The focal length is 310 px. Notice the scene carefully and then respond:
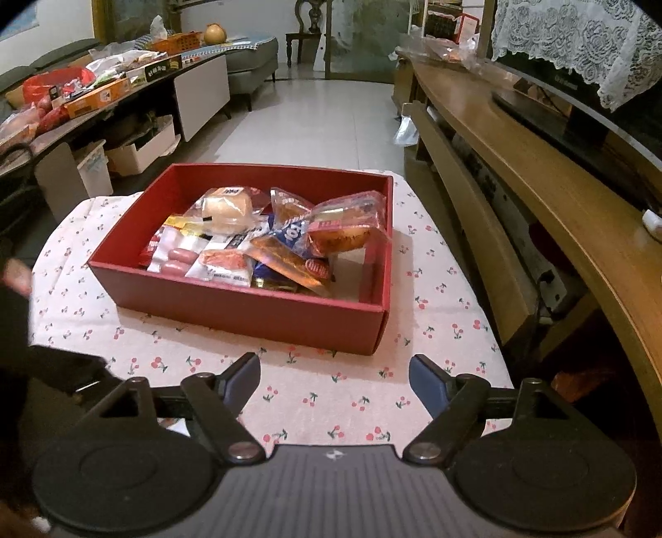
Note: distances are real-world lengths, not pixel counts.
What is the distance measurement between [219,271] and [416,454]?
10.22 inches

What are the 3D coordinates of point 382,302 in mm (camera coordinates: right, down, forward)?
(35, 11, 219)

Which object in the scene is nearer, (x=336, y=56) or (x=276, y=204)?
(x=276, y=204)

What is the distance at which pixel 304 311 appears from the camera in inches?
8.94

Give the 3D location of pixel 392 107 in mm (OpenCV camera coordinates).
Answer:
(355, -1087, 1630)

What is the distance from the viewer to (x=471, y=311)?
0.305m

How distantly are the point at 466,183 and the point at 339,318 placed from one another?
0.303 meters

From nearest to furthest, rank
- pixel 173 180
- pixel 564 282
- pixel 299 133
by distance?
pixel 564 282, pixel 173 180, pixel 299 133

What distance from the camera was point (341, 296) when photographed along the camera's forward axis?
12.08 inches

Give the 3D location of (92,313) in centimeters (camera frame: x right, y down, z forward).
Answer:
(-27.7, 3.1, 27.5)

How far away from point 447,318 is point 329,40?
9.087ft

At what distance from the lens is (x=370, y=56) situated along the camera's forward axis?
208.6 centimetres

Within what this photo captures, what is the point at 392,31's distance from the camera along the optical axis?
1.893 metres

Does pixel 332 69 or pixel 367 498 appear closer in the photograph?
pixel 367 498

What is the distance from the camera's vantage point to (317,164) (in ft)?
3.496

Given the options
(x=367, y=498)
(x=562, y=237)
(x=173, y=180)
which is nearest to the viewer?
(x=367, y=498)

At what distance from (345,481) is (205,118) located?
4.682ft

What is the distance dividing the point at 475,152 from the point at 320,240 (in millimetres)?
363

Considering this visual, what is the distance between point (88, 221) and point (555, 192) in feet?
2.084

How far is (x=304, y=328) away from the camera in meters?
0.248

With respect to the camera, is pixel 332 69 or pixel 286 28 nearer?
pixel 332 69

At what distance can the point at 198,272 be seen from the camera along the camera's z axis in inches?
10.83

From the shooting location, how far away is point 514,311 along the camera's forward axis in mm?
266
